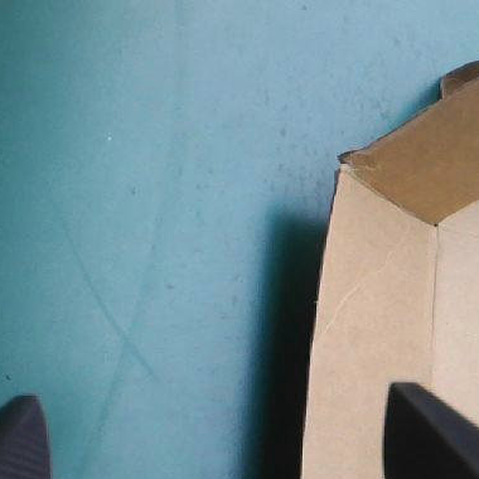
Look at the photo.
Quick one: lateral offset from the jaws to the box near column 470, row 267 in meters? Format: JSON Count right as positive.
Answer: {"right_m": 0.157}
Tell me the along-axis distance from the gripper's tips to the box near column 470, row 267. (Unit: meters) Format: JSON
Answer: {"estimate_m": 0.248}
